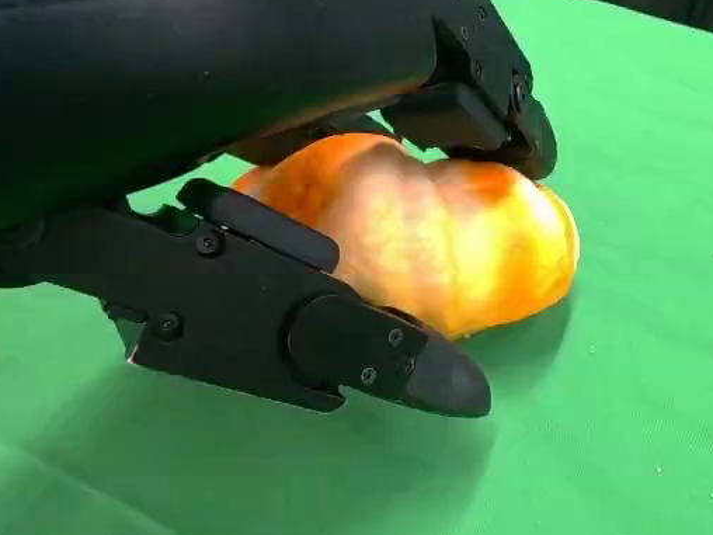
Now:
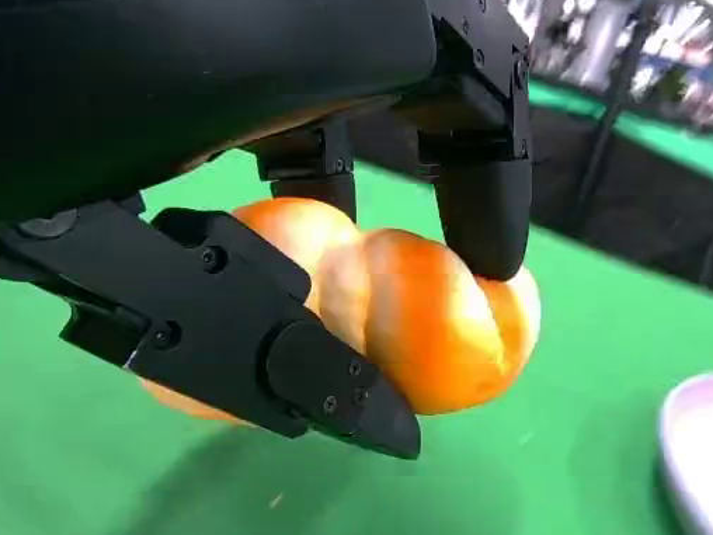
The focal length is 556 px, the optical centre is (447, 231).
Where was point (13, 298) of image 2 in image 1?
hidden
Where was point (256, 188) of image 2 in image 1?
hidden
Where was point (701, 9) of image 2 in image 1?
out of view
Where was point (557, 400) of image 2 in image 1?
out of view
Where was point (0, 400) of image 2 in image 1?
hidden
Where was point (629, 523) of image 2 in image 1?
out of view
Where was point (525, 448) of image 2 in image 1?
out of view
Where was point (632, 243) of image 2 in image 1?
out of view
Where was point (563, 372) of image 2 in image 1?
out of view
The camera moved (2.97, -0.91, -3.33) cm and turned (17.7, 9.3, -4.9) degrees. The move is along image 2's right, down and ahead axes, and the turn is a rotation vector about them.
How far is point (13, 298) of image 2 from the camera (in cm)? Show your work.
Match in image 1: hidden, so can't triangulate
Estimated depth ~ 25.0 cm
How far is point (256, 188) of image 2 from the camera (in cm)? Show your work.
Match in image 1: hidden, so can't triangulate
Estimated depth ~ 48.8 cm
